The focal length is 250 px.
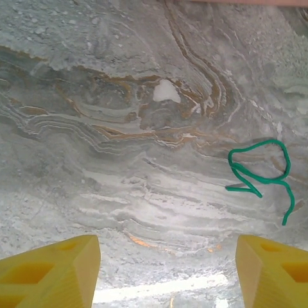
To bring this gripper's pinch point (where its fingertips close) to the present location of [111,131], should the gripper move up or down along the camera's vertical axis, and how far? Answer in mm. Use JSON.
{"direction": "up", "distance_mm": 51}

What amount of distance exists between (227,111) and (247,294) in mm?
149

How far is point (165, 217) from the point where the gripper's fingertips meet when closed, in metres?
0.096

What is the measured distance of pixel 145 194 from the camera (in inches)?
7.28

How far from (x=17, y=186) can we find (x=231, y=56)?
0.616ft

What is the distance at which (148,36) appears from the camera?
19.0 cm

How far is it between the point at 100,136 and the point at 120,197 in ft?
0.151

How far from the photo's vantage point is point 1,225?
16.3 centimetres

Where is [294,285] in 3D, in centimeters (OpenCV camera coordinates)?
(3.3, 3.1, 5.7)

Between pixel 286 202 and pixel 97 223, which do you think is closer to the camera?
pixel 97 223

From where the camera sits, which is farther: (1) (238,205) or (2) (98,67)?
(1) (238,205)

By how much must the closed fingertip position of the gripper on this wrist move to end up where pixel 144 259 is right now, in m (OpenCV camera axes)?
(-0.012, 0.042, 0.090)

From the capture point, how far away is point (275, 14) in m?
0.217

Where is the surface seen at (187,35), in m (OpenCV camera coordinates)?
(0.027, -0.094, 0.198)

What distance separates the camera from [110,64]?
183mm

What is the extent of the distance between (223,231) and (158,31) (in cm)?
16.4

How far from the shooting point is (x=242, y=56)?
20.8 centimetres

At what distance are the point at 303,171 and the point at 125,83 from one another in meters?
0.171

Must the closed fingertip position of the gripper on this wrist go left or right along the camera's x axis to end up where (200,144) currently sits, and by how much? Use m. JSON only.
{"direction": "right", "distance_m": 0.031}

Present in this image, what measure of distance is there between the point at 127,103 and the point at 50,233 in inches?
4.08

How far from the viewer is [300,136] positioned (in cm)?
21.8

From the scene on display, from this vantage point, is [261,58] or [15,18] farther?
[261,58]

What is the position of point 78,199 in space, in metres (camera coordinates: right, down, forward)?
(-0.052, 0.031, 0.175)

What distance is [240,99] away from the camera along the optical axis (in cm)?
20.6

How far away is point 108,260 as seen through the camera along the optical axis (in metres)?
0.177
